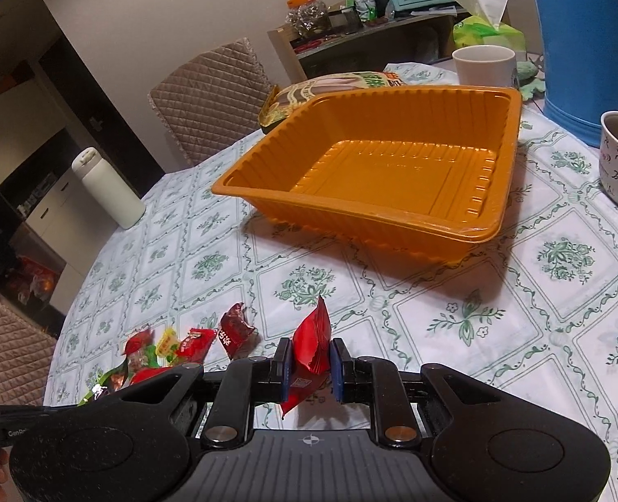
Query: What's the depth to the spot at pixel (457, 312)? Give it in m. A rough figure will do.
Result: 0.19 m
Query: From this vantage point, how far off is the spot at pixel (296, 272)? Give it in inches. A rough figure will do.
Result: 11 in
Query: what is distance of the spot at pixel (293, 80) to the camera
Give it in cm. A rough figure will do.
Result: 116 cm
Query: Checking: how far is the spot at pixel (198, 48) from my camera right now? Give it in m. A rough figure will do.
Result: 1.03 m
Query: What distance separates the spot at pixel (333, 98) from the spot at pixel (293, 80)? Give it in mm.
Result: 956 mm
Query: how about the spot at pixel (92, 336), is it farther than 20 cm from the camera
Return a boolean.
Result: True
